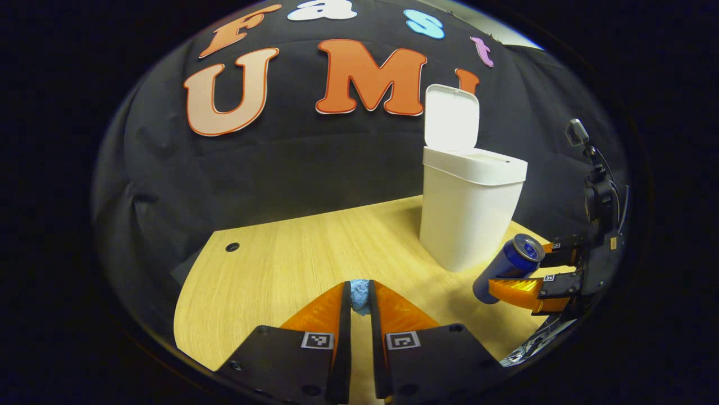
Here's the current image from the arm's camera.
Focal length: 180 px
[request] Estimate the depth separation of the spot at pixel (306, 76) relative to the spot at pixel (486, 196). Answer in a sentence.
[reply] The front-to-back separation from the spot at pixel (486, 196) back to the spot at pixel (306, 76) is 7.3 centimetres.
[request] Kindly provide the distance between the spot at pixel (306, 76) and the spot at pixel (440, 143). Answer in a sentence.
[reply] The distance separating the spot at pixel (306, 76) and the spot at pixel (440, 143) is roughly 40.5 centimetres.
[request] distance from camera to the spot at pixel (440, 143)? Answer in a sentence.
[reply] In this image, the depth of the spot at pixel (440, 143) is roughly 39.9 centimetres.
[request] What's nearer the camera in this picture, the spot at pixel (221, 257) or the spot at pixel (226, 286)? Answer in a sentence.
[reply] Between the spot at pixel (221, 257) and the spot at pixel (226, 286), the one closer to the camera is the spot at pixel (226, 286).
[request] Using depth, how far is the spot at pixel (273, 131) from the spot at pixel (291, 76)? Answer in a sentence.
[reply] The distance of the spot at pixel (273, 131) from the spot at pixel (291, 76) is about 18.0 centimetres.
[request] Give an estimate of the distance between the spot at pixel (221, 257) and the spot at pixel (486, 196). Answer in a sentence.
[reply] Going straight from the spot at pixel (221, 257) to the spot at pixel (486, 196) covers 71.4 centimetres.
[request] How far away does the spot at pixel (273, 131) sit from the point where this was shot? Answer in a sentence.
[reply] The spot at pixel (273, 131) lies at roughly 40.1 centimetres from the camera.
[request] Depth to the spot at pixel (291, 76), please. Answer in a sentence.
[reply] In this image, the depth of the spot at pixel (291, 76) is roughly 32.3 centimetres.
